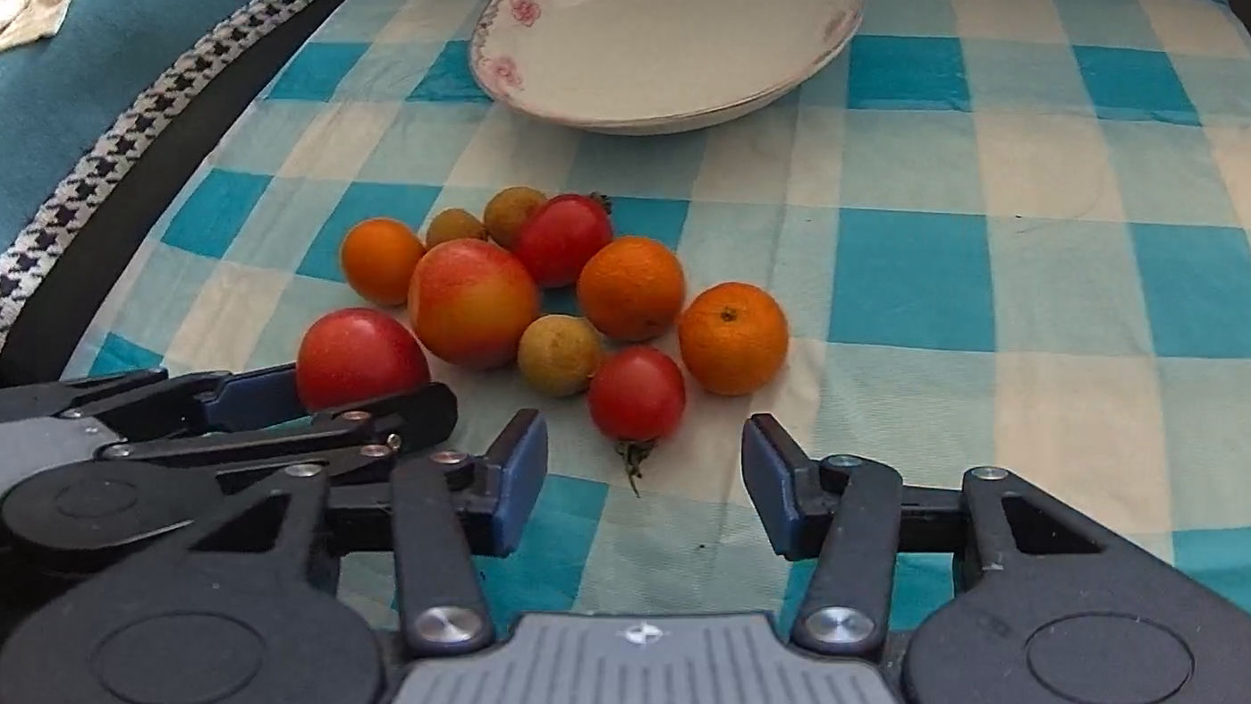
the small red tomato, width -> 2.9 cm
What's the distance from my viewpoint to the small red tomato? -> 18.5 cm
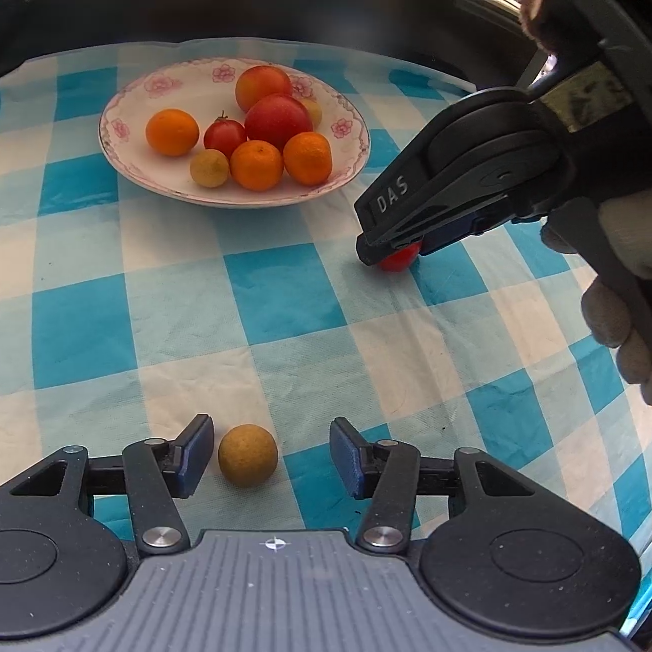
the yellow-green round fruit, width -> 2.6 cm
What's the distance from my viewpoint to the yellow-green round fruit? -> 14.9 cm
